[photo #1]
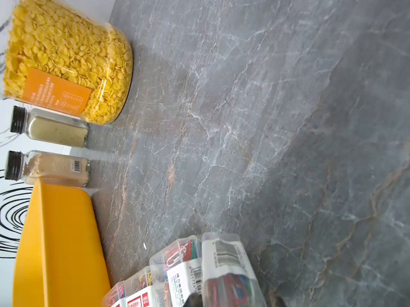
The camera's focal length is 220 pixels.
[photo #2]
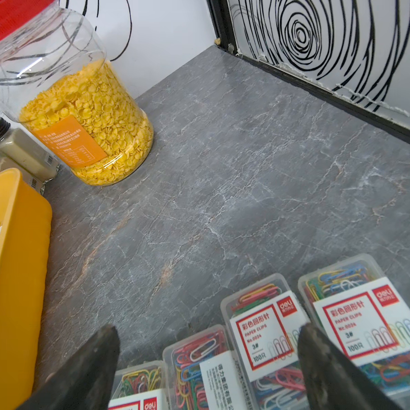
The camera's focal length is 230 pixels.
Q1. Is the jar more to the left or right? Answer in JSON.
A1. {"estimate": "left"}

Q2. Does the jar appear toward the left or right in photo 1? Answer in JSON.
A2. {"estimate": "left"}

